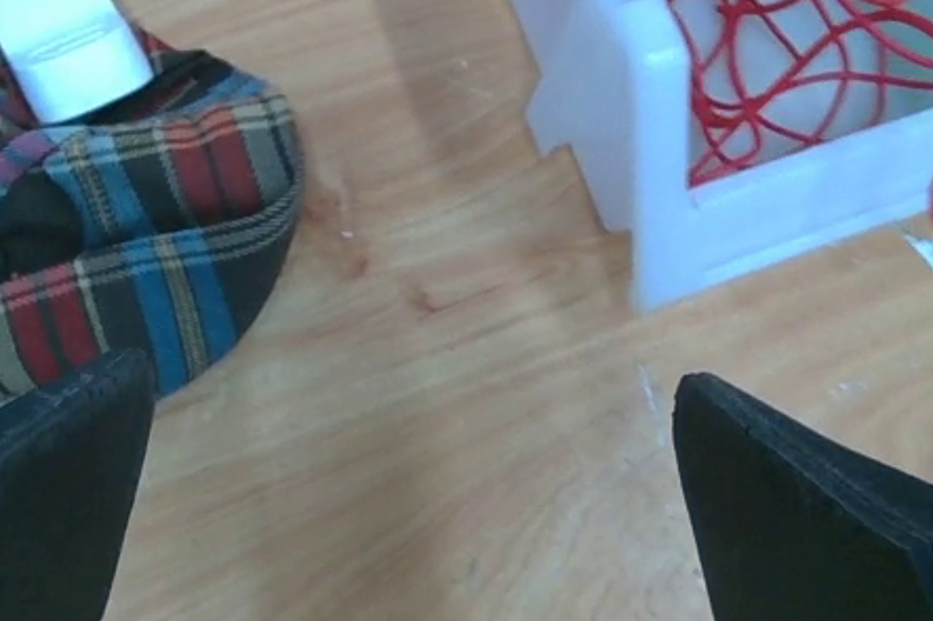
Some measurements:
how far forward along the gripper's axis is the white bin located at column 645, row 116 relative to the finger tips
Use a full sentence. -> For the fingertips to be even with the white bin located at column 645, row 116, the arm must advance 5.8 cm.
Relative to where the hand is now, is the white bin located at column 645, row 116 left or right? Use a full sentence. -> Compared with the jaws, the white bin located at column 645, row 116 is off to the right.
